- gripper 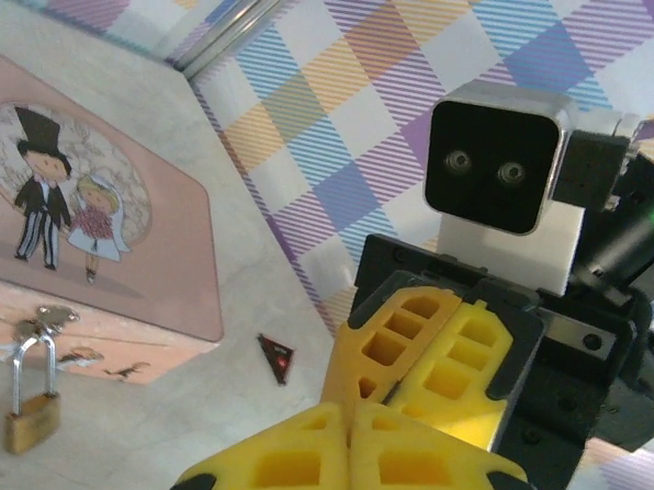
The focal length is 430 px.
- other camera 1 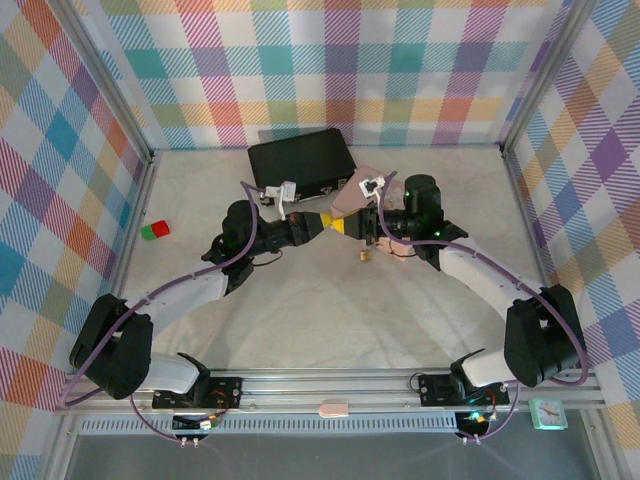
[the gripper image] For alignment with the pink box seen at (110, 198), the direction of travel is left.
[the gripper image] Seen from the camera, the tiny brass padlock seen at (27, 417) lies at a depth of 25.4 cm.
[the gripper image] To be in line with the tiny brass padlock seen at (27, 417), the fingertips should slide 19.0 cm to the left.
